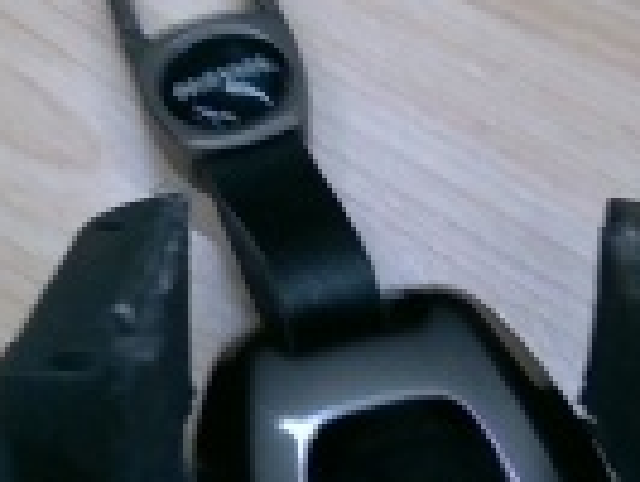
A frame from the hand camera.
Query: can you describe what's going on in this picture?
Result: a keychain with a metal loop, an oval badge and a black strap is lying on a pale wood-look surface, attached to a shiny dark grey and black case. dark gripper fingers show on the left and right sides. the picture is pretty blurry.
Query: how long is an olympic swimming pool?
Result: an olympic swimming pool is 50 metres long.
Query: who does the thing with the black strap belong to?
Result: can't tell from a photo
Query: does the camera sit more than 0.2 m from the spot at (637, 195)
Return a boolean.
Result: False
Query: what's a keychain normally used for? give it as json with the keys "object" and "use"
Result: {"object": "keychain", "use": "holding keys together and making them easier to carry"}
Query: Could you estimate how far the spot at (613, 469) is from the camera?
Result: 0.089 m.
Query: Is the metal loop tag at (223, 65) or the spot at (281, 334) the nearer one?
Result: The spot at (281, 334).
Query: How far away from the viewer does the spot at (478, 190) sit?
Result: 0.128 m.
